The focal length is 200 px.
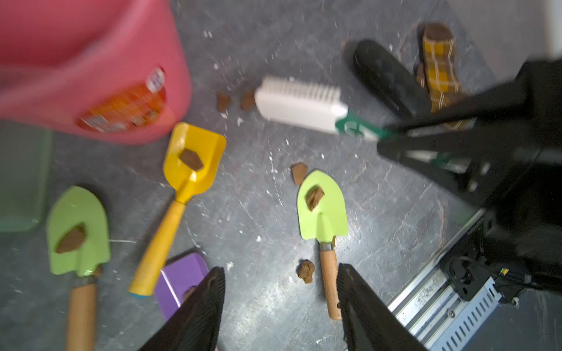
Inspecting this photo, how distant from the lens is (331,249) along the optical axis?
282 millimetres

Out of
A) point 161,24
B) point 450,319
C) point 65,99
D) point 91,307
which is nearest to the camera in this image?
point 65,99

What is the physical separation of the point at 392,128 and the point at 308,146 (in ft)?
0.557

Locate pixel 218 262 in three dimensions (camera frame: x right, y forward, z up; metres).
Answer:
(-0.085, 0.272, -0.122)

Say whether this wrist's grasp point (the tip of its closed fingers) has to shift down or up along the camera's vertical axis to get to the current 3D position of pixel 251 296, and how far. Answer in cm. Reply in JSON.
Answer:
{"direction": "down", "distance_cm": 11.7}

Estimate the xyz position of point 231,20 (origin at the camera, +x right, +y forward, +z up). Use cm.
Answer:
(-7.9, 31.8, 22.4)

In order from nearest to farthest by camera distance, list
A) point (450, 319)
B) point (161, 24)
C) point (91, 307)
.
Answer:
point (161, 24)
point (91, 307)
point (450, 319)

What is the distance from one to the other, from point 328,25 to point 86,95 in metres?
0.359

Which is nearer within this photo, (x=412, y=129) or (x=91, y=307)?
(x=412, y=129)

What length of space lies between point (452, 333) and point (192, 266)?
16.30 inches

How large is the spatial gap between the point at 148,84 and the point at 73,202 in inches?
7.94

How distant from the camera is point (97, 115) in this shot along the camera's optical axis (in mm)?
154

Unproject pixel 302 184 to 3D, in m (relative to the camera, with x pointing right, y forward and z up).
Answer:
(0.034, 0.301, -0.023)

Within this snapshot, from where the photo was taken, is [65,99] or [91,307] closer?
[65,99]

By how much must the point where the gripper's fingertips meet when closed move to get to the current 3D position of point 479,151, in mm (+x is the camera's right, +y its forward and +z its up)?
(105, 9, 58)

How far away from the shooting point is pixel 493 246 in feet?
1.009

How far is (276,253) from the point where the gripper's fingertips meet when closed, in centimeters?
20.1

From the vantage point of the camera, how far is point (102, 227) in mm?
243

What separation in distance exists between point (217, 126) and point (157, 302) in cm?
23.5

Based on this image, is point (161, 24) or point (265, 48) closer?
point (161, 24)

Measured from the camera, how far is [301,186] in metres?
0.301

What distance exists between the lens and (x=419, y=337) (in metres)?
0.305

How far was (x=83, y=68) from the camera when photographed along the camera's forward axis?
4.66 inches

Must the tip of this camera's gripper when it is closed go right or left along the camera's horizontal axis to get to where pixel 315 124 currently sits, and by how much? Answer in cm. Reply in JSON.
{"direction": "right", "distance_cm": 3.2}

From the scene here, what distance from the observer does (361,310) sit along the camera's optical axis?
7.3cm

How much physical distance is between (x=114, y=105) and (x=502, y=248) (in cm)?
51.5

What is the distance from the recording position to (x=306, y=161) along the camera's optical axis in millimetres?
309
